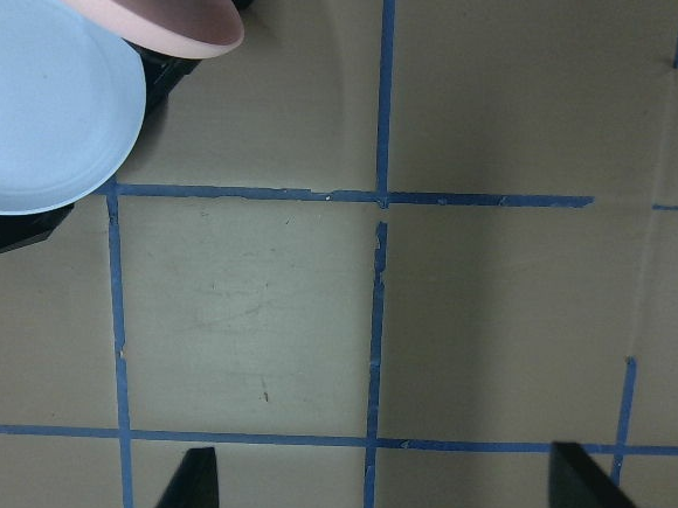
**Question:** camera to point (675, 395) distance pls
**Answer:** About 51.1 cm.

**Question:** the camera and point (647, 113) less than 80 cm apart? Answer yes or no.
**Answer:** Yes.

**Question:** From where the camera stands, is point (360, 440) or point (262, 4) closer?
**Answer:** Point (262, 4).

